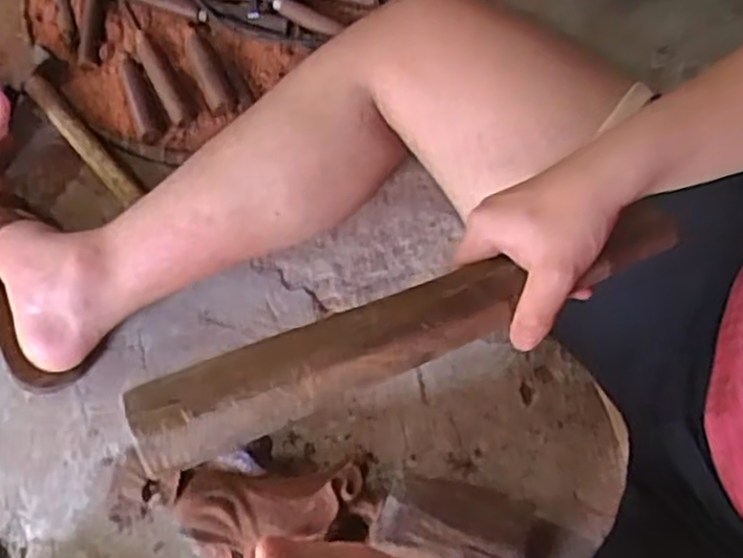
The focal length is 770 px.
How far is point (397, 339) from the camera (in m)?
0.432
